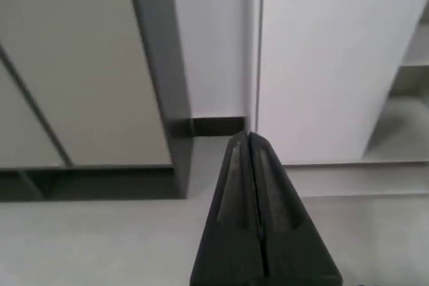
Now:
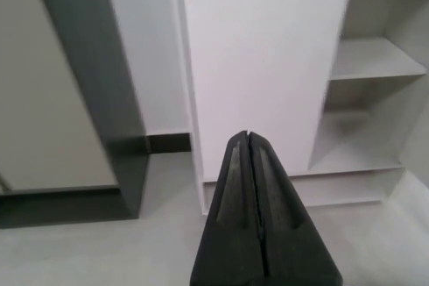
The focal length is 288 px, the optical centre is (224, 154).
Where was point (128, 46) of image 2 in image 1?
[182, 27]
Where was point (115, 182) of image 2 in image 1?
[170, 162]
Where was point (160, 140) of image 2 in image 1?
[208, 123]
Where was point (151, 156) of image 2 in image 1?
[196, 139]
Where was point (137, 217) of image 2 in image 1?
[184, 197]
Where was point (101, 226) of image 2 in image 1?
[151, 204]
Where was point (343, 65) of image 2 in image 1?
[413, 51]
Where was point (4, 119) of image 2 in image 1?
[74, 99]
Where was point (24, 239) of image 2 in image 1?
[81, 212]
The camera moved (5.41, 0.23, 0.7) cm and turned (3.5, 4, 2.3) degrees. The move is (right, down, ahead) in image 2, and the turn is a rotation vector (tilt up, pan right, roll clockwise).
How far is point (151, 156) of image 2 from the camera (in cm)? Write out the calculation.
Same point in image 1: (196, 139)
Lens distortion: small
Without the rotation = (196, 139) rotated by (-3.5, -4, -2.3) degrees = (175, 158)
Parallax in x = 175 - 151 = 24 px
Pixels from centre = 175 - 224 = -49 px
Depth = (focal length * move right - pixels from centre * move ahead) / parallax = (288 * 5.41 - (-49) * 0.7) / 24 = (1558.08 - (-34.3)) / 24 = 1592.38 / 24 = 66.3 cm
